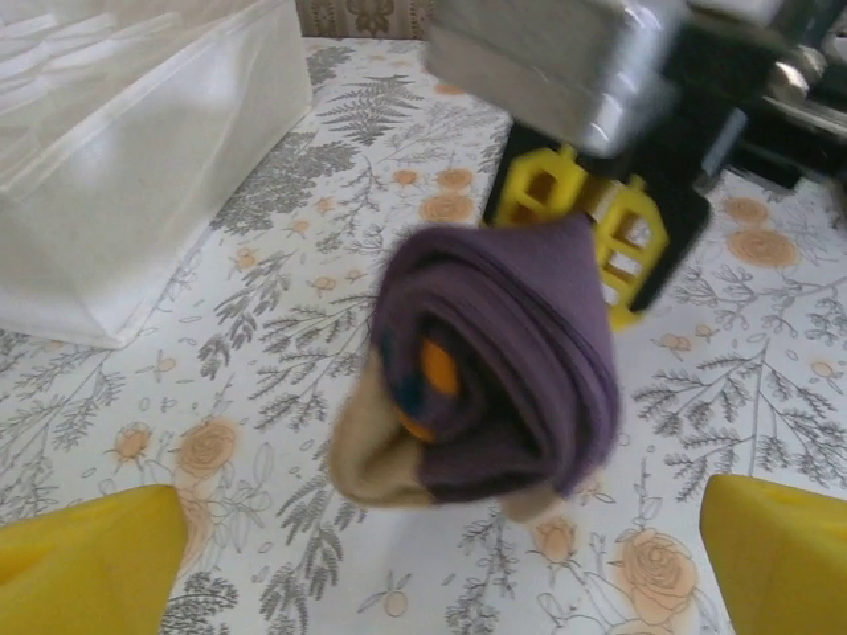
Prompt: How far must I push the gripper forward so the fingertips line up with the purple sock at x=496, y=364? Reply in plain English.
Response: Along the tool axis, the purple sock at x=496, y=364 sits beyond the tool tip by 24 millimetres.

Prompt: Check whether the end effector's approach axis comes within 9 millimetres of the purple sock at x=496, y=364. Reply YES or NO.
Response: NO

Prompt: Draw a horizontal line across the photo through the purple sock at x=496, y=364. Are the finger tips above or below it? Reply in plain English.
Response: In the photo, the finger tips are below the purple sock at x=496, y=364.

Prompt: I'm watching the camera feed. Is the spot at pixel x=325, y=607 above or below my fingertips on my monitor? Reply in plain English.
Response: The spot at pixel x=325, y=607 appears below the fingertips in the photo.

